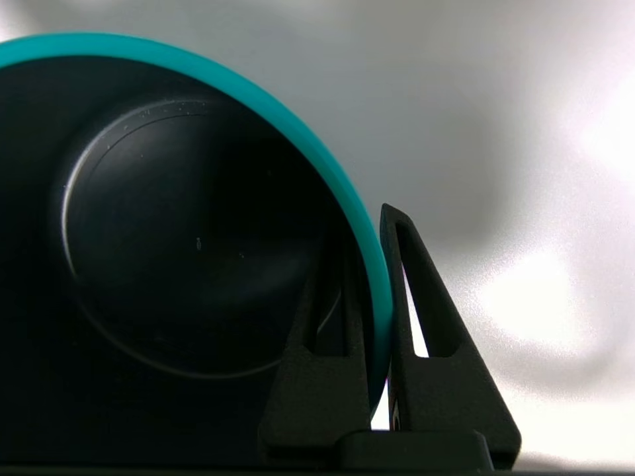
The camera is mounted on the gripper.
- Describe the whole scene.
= A round container with a dark interior and a teal rim fills the left side of the view. Two black gripper fingers reach up from the bottom, one on each side of the rim. The surface behind them is pale grey and shiny, with bright reflections on the right.
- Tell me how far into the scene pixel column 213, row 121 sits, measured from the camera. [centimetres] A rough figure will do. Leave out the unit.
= 9
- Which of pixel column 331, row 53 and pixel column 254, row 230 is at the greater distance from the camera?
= pixel column 331, row 53
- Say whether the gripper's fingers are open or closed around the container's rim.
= Closed on the rim
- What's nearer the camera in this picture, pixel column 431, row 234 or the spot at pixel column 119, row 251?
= spot at pixel column 119, row 251
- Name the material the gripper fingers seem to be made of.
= Black plastic
